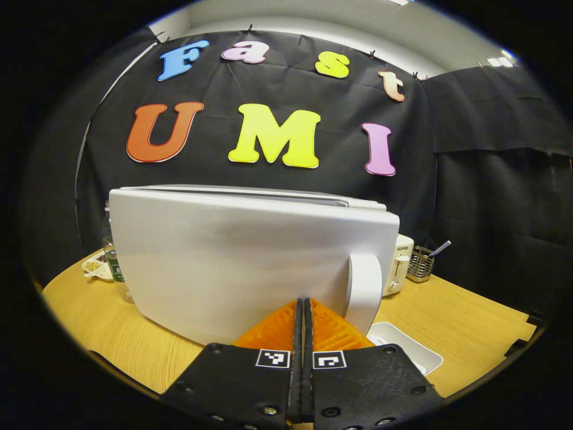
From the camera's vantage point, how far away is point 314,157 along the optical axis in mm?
715

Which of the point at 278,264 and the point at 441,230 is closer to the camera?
the point at 278,264

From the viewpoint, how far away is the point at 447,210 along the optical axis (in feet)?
2.403

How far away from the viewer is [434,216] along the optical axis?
2.659 feet

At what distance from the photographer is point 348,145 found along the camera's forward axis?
0.716 metres

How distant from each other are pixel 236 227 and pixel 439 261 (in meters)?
1.080

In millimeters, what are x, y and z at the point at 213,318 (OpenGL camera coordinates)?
(-79, -117, -159)

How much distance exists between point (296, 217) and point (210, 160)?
1.977 ft

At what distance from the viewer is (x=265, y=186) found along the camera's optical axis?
687mm

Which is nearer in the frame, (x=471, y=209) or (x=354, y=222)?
(x=354, y=222)

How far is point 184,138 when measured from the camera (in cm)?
58.1

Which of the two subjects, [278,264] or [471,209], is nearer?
[278,264]

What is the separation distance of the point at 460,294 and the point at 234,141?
0.919 meters

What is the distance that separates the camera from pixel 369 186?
734mm

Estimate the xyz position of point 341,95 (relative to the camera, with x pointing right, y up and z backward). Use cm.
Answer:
(23.7, 64.2, -70.8)

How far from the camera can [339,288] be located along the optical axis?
0.143 meters

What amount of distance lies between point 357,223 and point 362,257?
0.031 meters

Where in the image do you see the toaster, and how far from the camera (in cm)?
(400, 270), 34.2 cm
